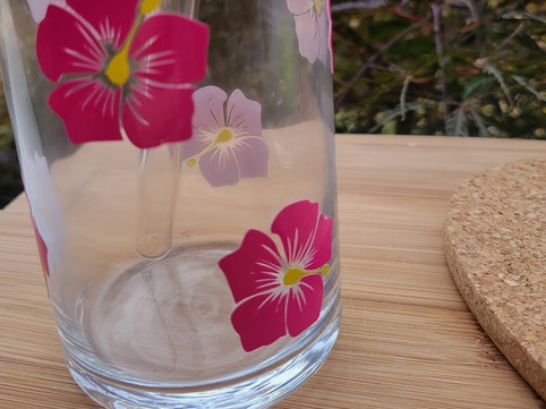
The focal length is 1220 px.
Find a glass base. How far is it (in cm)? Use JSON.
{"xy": [182, 346], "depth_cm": 26.5}
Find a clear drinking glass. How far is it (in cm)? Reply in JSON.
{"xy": [169, 92], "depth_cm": 24.4}
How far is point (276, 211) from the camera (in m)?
0.264
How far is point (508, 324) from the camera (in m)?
0.274
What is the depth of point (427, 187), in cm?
36.6
